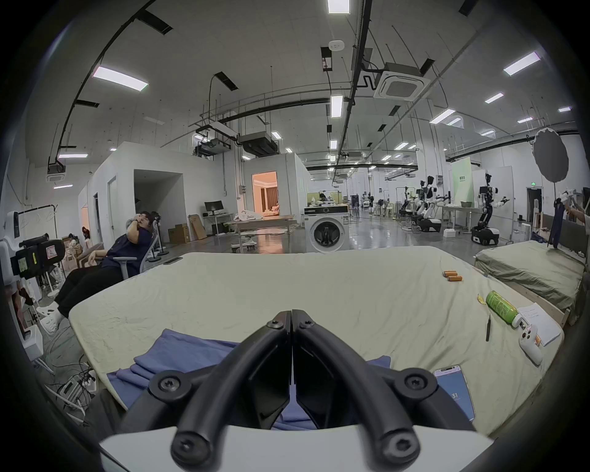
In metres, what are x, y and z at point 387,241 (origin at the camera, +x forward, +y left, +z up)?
(3.580, -2.064, -0.111)

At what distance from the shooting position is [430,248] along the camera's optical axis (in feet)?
3.244

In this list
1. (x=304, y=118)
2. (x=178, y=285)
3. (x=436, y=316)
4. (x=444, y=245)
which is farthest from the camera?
(x=304, y=118)

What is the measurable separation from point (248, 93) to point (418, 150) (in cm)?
708.1

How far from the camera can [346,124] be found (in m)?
5.151

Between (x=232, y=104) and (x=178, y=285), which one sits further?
(x=232, y=104)

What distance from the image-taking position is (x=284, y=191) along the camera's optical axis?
7200 millimetres

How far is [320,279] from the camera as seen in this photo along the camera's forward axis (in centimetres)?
75.5

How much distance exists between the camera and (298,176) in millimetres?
7267

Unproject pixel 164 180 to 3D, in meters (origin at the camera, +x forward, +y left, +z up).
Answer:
(5.001, 4.755, 2.024)

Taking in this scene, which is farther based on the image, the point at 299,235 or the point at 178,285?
the point at 299,235

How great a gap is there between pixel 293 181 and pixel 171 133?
259.48 inches

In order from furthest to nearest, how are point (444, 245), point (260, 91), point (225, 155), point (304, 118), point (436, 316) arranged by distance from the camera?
point (304, 118) > point (225, 155) > point (260, 91) > point (444, 245) > point (436, 316)

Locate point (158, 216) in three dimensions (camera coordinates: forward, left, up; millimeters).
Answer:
(3646, 3577, 529)

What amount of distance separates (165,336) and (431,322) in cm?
78.0

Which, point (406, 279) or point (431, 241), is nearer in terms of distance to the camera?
point (406, 279)

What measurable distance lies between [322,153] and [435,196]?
620.6 centimetres

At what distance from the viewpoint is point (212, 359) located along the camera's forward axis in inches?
12.79

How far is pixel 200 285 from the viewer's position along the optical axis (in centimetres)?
73.9

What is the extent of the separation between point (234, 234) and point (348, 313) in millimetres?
6157

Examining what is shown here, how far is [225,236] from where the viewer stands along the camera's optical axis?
5811mm

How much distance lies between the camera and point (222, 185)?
678.0cm

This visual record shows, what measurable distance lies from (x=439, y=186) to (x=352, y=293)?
24.320 ft
